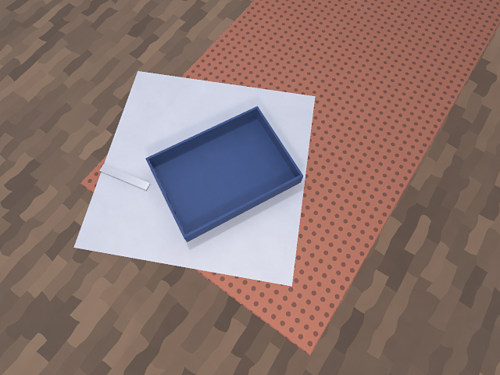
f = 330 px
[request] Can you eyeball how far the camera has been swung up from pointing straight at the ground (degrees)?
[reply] Around 21 deg
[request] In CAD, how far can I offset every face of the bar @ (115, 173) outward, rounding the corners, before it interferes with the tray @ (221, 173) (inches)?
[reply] Around 0.6in
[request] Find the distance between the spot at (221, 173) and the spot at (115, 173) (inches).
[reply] Around 7.9in
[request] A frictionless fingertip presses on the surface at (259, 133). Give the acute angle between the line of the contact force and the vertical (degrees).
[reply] Around 0 deg
